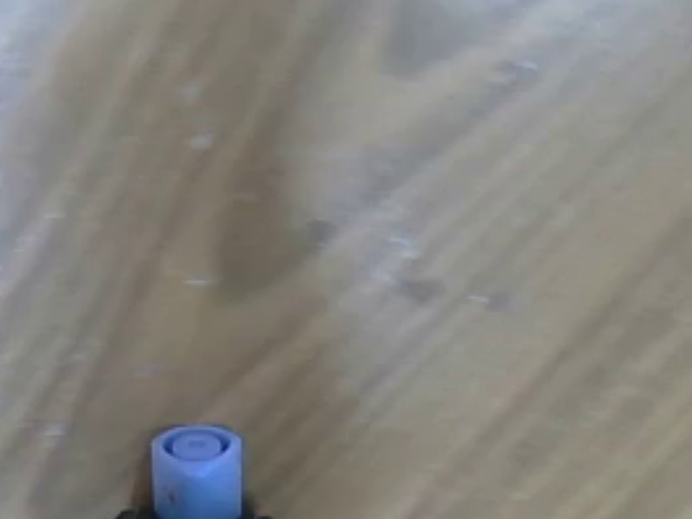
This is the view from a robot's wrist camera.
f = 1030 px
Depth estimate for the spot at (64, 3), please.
0.120 m
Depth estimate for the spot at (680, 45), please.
0.135 m
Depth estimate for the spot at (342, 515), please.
0.150 m
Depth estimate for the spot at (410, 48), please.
0.129 m
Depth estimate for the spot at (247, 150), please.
0.130 m
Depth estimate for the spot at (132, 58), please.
0.124 m
